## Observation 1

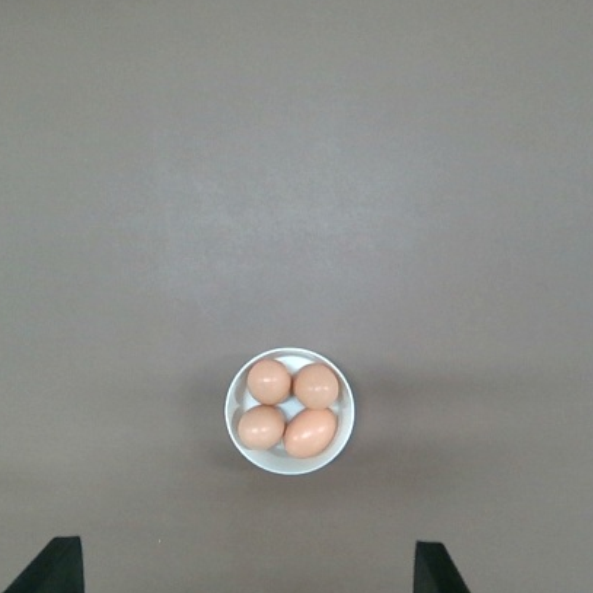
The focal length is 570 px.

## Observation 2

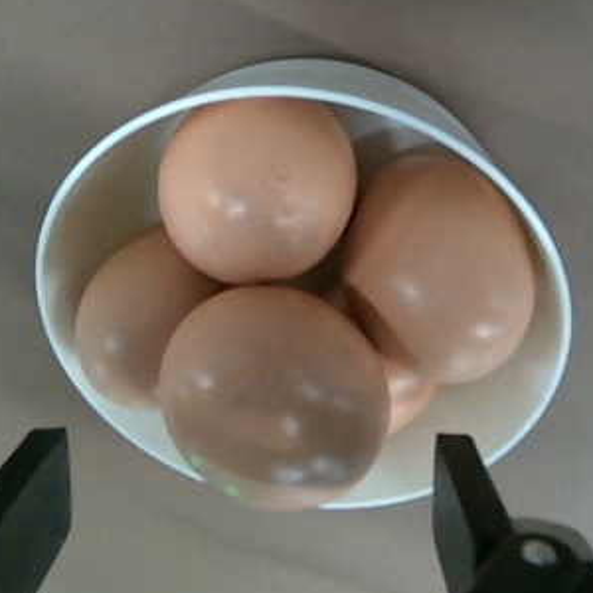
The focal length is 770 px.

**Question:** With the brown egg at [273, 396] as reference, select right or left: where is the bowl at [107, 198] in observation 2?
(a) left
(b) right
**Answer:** (a) left

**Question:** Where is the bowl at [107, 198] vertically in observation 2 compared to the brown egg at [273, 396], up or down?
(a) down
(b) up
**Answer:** (b) up

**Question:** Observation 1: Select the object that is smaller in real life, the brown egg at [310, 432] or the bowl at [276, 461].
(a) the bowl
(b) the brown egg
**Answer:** (b) the brown egg

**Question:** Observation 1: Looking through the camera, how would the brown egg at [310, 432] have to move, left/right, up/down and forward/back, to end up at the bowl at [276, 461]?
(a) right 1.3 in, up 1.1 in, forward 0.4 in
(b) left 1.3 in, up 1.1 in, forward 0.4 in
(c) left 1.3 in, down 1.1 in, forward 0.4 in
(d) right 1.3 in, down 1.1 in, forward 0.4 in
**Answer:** (c) left 1.3 in, down 1.1 in, forward 0.4 in

